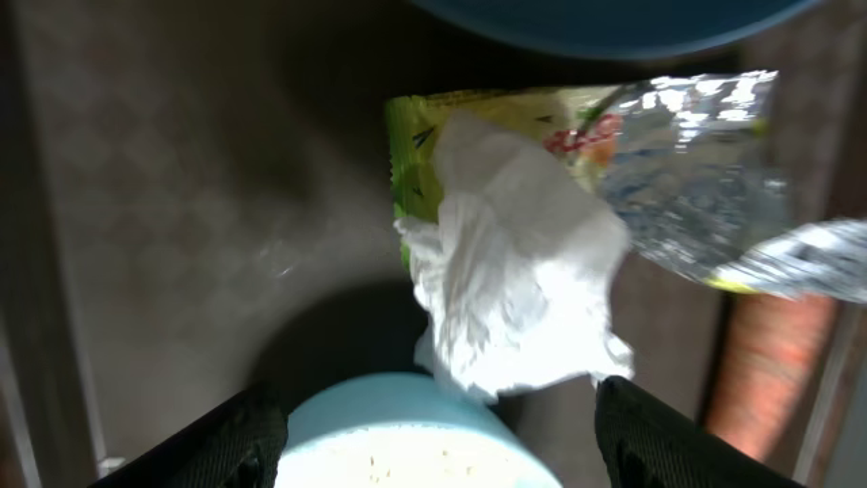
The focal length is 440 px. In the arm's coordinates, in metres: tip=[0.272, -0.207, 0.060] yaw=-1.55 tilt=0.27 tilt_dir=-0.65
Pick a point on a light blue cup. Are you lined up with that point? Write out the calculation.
Light blue cup: pixel (386, 399)
Spot straight below the gripper: (403, 296)
Offset right in the image ≈ -0.008 m
Offset up in the image ≈ -0.022 m
Image right, in the arm's axes = (cos(yaw), sin(yaw)) = (cos(-1.55), sin(-1.55)) = (0.021, -1.000)
Image up, in the arm's axes = (-sin(yaw), cos(yaw)) = (1.000, 0.021)
Move = offset right × image right + offset up × image up = -0.008 × (0.021, -1.000) + (-0.022) × (1.000, 0.021) = (-0.022, 0.008) m
New position = tip + move = (0.272, -0.207) + (-0.022, 0.008) = (0.250, -0.199) m
Length of the move = √((-0.022)² + 0.008²) = 0.023 m
Lined up (within 0.02 m)? 0.023 ≥ 0.02, so no
